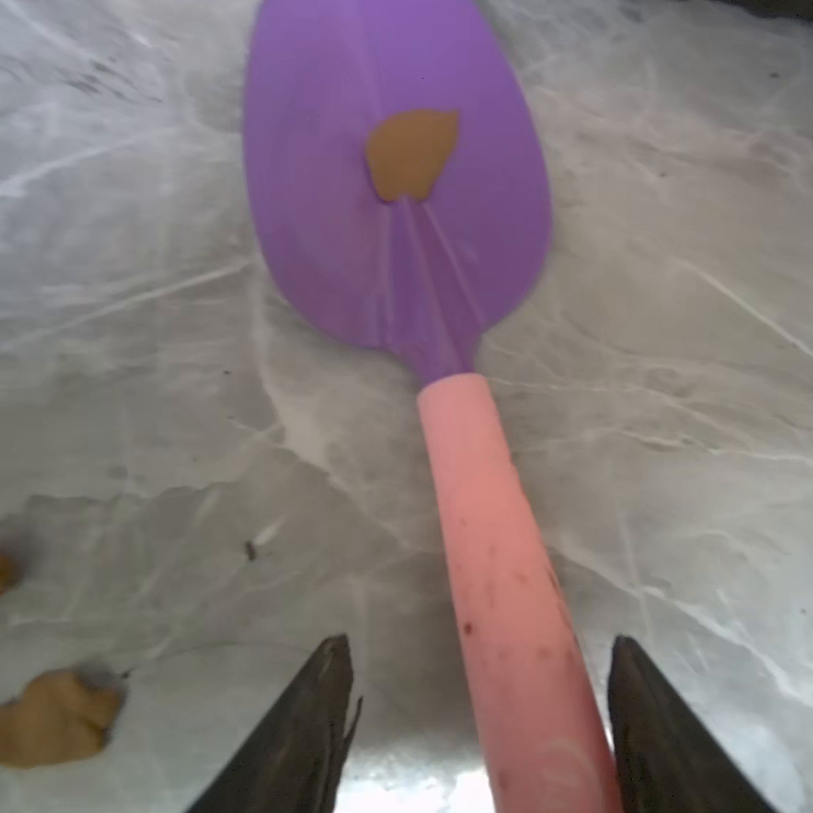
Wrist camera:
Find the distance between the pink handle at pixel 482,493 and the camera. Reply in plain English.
97 mm from the camera.
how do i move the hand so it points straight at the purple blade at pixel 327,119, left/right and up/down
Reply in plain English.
You'd go 38 mm left and 92 mm up.
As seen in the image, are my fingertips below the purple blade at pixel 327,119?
Yes.
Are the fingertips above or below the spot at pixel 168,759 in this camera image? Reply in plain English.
In the camera image, the fingertips are above the spot at pixel 168,759.
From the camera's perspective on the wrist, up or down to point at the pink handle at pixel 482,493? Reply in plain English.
In the picture, up.
